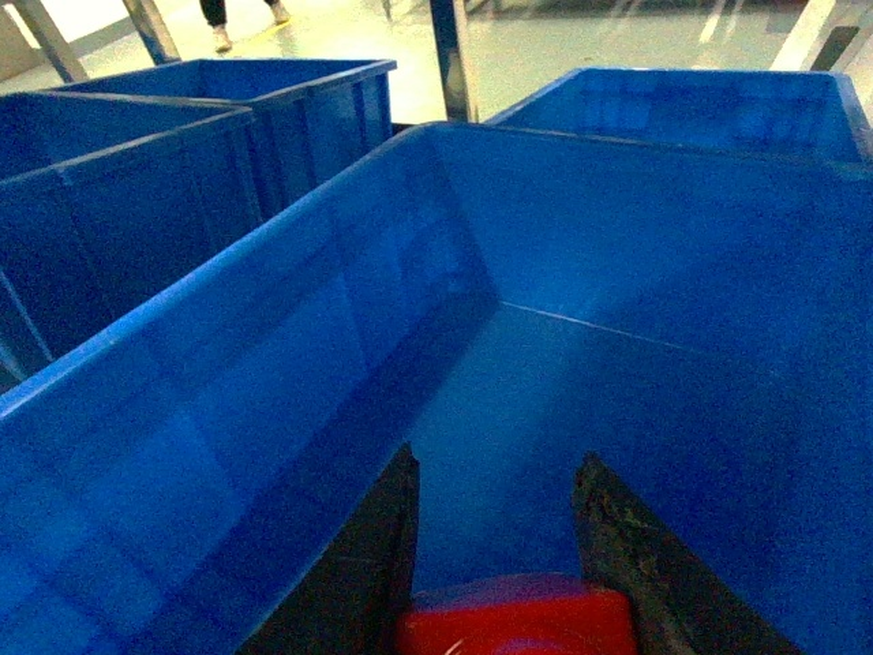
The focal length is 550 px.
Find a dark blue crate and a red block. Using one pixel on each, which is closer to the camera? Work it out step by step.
Dark blue crate: at (322, 112), depth: about 78.2 cm
Red block: at (540, 613), depth: about 7.4 cm
Compare the depths: 7.4 < 78.2
Closer to the camera: red block
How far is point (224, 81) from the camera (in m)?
1.047
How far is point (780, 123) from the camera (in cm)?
68.9
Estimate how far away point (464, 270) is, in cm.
50.3
